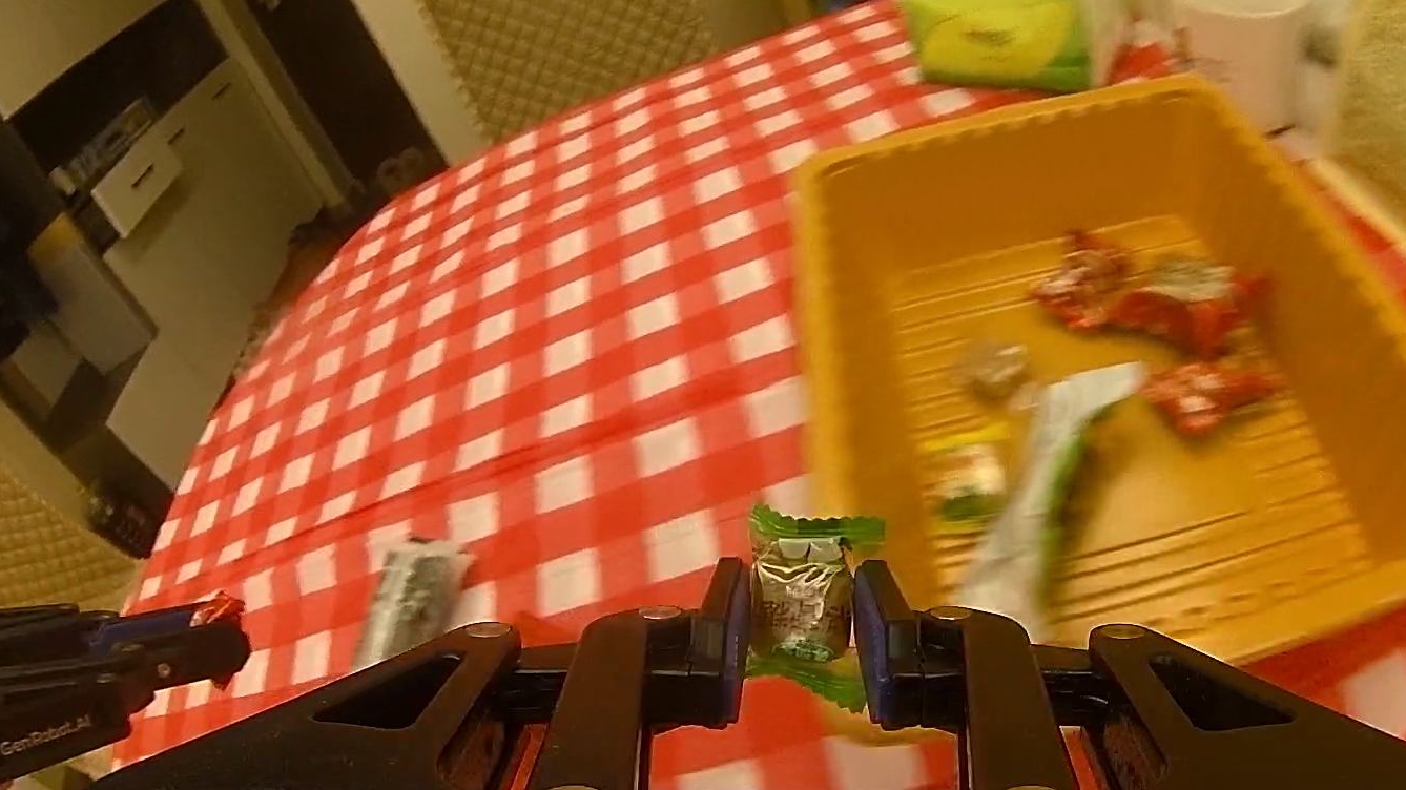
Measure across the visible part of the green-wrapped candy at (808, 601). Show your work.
Physical span ≈ 2.9 cm
Edges: (800, 685), (817, 518)
Span in pixels = √((817 − 800)² + (685 − 518)²) = 168 px
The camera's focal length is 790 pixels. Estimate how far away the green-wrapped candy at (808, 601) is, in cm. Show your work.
Distance from the camera = focal length × physical span / span in pixels = 790 × 2.9 / 168 = 13.6 cm
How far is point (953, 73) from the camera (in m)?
0.503
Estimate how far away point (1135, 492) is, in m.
0.276
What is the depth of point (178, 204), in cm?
192.0
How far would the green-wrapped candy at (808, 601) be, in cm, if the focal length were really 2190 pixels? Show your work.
Distance from the camera = focal length × physical span / span in pixels = 2190 × 2.9 / 168 = 37.8 cm
